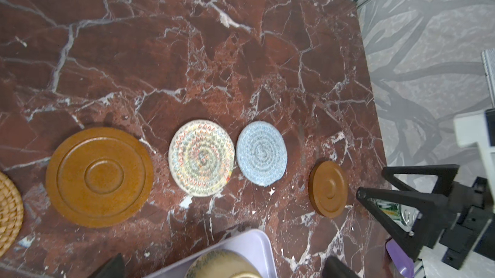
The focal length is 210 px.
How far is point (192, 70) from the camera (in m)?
0.317
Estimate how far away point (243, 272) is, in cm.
22.4
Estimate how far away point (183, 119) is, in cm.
30.3
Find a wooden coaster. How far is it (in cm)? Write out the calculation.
Location: (99, 174)
Edge pixels: (77, 133), (121, 221)
Size in pixels = √((121 - 77)² + (221 - 133)²) = 98 px
True size ≈ 10.8 cm
Depth = focal length · true size / size in pixels = 210 · 10.8 / 98 = 23.1 cm
